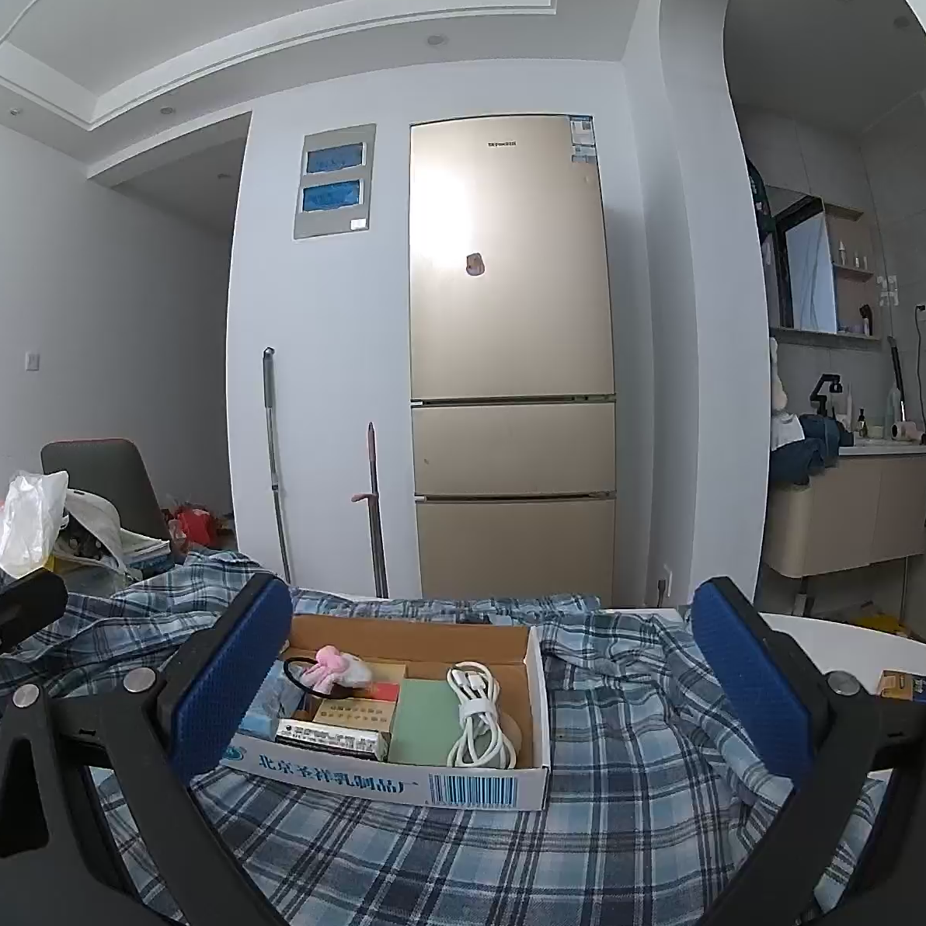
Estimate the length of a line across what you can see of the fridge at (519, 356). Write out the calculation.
Actual size: about 50.9 cm
Opposite edges: (411, 358), (611, 355)
Size in the image = sqrt((611 - 411)^2 + (358 - 355)^2) = 200 px
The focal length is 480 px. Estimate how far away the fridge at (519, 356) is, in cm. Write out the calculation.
Depth = focal length * actual size / size in the image = 480 * 50.9 / 200 = 122.2 cm
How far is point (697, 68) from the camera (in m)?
1.110
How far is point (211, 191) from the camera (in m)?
2.482
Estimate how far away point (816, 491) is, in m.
1.184
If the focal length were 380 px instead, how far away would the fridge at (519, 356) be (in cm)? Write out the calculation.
Depth = focal length * actual size / size in the image = 380 * 50.9 / 200 = 96.7 cm
